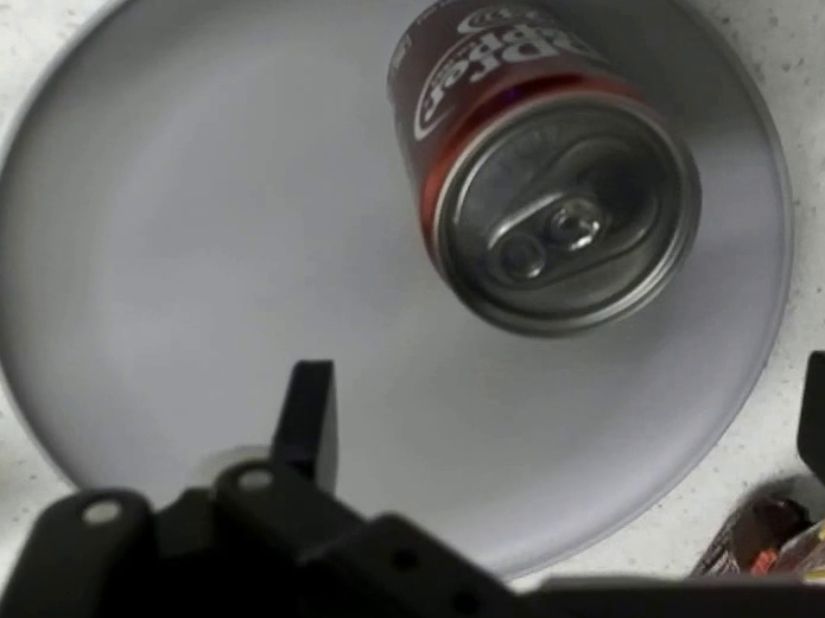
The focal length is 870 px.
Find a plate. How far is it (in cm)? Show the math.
Pixel: (197, 233)
Edge pixels: (13, 136), (785, 300)
Size in pixels = √((785 - 13)² + (300 - 136)²) = 789 px
Physical size ≈ 25.4 cm
Distance from the camera = focal length · physical size / size in pixels = 870 · 25.4 / 789 = 28.0 cm
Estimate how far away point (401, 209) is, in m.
0.282
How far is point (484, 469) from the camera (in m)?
0.341
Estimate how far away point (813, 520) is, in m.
0.382
